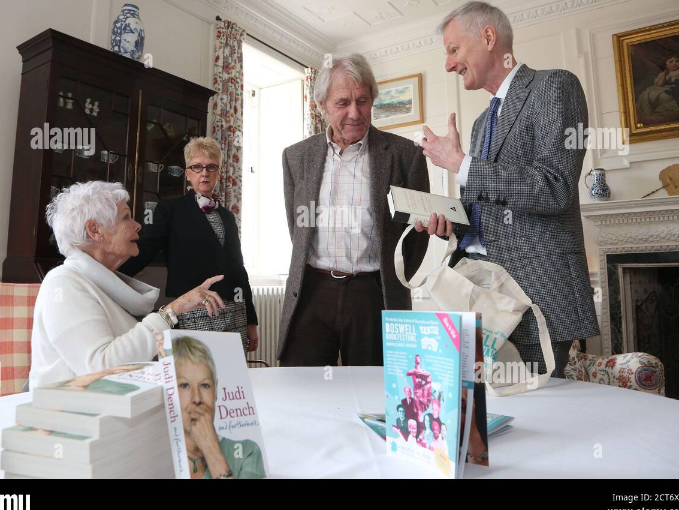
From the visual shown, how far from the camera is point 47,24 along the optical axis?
2.98 metres

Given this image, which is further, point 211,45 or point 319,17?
point 319,17

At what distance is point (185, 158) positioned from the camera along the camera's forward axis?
2949mm

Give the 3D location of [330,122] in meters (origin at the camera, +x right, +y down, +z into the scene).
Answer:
(-0.04, -0.55, 2.01)

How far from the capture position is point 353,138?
6.46 feet

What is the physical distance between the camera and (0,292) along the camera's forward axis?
5.32ft

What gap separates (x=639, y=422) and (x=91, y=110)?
2970 millimetres

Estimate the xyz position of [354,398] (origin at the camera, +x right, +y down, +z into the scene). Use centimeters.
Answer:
(3, 31, 107)

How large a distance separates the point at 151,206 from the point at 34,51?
1060 millimetres

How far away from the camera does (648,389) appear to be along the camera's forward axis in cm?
204

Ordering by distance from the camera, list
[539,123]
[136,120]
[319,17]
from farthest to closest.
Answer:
[319,17]
[136,120]
[539,123]

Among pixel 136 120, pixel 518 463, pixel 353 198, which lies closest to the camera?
pixel 518 463

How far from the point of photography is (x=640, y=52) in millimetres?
4169

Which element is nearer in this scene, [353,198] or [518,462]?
[518,462]

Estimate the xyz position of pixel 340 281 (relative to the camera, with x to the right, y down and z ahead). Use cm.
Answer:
(0, 10, 183)

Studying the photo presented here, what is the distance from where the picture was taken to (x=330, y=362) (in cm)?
190

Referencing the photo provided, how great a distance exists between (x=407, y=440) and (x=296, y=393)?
0.46 meters

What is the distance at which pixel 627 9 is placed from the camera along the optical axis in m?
4.27

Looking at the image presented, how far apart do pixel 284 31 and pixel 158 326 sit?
431 centimetres

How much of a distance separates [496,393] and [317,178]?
1.17 m

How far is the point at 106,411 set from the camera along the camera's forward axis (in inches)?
21.0

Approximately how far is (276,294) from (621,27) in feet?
12.7

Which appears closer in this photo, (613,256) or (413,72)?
(613,256)
